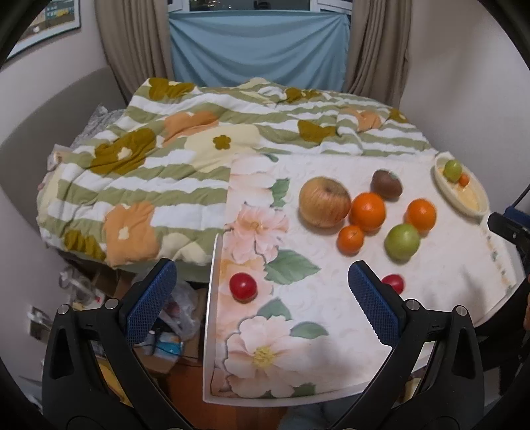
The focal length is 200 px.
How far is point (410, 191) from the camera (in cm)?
33.2
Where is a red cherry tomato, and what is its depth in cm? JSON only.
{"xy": [243, 287], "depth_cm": 20.7}
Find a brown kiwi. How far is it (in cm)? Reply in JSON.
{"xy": [387, 185], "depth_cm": 29.7}
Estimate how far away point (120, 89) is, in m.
1.053
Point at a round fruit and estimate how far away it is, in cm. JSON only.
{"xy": [401, 242], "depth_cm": 22.0}
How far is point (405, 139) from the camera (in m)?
0.790
